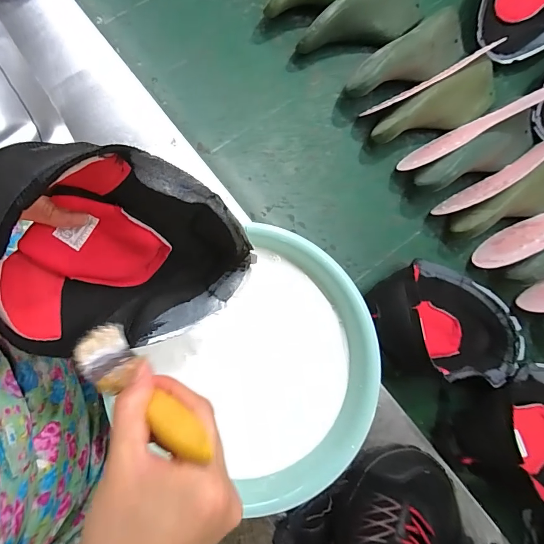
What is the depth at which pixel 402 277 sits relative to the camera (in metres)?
0.589

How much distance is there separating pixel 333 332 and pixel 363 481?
0.642 ft

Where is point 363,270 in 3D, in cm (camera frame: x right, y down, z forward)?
(13.7, -0.6, 63.0)

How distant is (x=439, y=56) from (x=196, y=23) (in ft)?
1.373

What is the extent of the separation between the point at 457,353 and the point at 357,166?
325 mm

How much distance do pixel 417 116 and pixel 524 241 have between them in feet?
0.818

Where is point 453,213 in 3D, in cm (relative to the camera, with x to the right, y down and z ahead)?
(26.9, -9.5, 62.3)

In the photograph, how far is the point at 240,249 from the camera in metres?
0.340

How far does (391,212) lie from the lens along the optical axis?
652 millimetres

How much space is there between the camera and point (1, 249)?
18.6 centimetres

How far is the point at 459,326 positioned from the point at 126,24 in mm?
738

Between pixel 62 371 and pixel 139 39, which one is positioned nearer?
pixel 62 371

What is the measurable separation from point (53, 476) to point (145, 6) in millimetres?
720

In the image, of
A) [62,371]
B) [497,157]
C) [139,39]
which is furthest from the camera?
[497,157]

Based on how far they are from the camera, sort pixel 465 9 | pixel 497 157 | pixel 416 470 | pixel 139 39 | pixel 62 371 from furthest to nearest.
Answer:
pixel 465 9, pixel 497 157, pixel 139 39, pixel 416 470, pixel 62 371

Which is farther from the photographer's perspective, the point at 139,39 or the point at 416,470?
the point at 139,39

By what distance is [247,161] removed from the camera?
1.984 feet

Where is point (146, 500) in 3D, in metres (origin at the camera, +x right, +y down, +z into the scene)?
(-0.064, 0.113, 0.189)

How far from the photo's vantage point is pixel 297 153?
0.628 m

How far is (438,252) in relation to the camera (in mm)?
661

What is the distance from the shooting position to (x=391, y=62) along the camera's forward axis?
0.605m

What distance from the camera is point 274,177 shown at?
0.614 m
